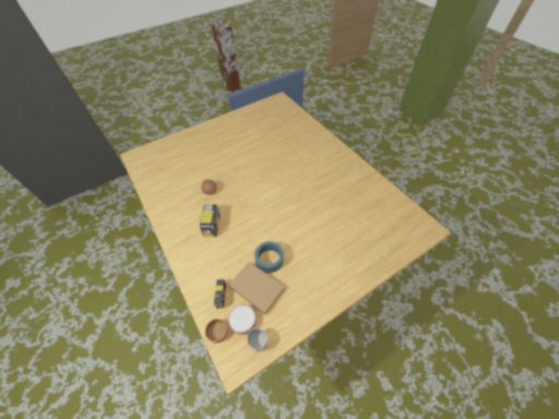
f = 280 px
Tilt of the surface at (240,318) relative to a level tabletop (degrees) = 0
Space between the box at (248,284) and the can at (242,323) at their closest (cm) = 1.3
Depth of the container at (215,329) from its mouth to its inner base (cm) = 3.2
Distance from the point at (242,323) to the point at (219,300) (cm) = 10.1
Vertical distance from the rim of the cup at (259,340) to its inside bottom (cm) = 4.4
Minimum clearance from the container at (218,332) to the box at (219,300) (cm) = 3.9
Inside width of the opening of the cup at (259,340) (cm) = 5.6
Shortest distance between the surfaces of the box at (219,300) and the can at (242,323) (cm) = 3.4
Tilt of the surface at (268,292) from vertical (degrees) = 90
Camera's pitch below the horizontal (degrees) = 54
